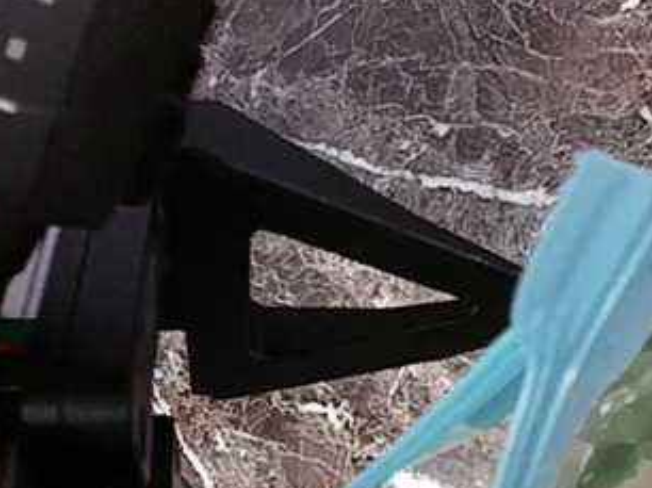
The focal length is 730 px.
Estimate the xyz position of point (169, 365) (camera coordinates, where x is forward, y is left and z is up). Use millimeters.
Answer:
(397, 88, -66)

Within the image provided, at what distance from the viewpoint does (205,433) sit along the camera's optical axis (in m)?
0.367

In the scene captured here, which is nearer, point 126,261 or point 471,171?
point 126,261

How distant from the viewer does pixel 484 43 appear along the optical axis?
1.047 ft

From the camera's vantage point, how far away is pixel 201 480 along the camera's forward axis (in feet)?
1.184

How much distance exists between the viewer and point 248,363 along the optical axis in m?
0.152

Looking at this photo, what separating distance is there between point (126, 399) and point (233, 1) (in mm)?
413

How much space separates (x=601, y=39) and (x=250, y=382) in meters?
0.214

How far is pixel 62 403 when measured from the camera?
0.084 meters

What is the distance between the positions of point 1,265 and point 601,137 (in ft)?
0.777

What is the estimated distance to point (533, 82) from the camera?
0.974 ft

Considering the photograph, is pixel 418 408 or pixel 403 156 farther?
pixel 403 156

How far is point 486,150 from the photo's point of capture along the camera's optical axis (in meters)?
0.303

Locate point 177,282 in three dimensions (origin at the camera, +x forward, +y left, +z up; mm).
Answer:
(138, 28, -7)

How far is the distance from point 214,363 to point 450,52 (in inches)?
8.92

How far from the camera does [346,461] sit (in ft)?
1.005

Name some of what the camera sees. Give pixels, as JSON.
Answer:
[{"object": "zipper", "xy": [591, 301]}]

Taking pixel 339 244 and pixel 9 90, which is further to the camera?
pixel 339 244
